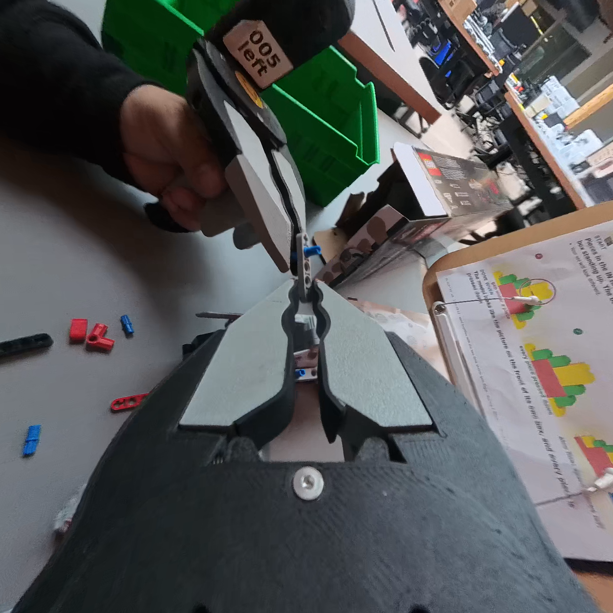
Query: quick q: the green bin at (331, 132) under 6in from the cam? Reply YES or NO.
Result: NO.
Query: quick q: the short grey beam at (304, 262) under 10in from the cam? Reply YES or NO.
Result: YES.
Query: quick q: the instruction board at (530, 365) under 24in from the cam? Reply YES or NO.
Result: YES.
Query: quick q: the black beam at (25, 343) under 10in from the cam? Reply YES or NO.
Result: YES.
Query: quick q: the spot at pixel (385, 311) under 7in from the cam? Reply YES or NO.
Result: NO.
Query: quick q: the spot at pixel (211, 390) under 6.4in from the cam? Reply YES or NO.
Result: YES.
